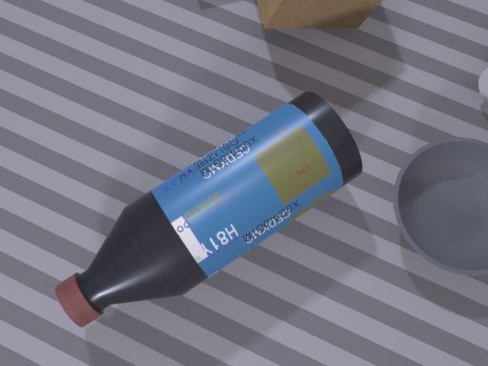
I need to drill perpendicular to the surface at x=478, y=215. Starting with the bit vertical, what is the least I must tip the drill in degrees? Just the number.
0
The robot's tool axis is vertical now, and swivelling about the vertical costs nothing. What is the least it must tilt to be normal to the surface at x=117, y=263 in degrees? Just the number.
27
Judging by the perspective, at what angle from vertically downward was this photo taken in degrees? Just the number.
15
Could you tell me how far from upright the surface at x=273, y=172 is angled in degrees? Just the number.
77
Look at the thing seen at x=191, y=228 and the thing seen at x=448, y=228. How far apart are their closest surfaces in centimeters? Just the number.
2.4
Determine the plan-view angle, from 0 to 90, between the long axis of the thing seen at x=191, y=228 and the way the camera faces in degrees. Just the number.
61
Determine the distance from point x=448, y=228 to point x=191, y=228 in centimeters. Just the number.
17.7
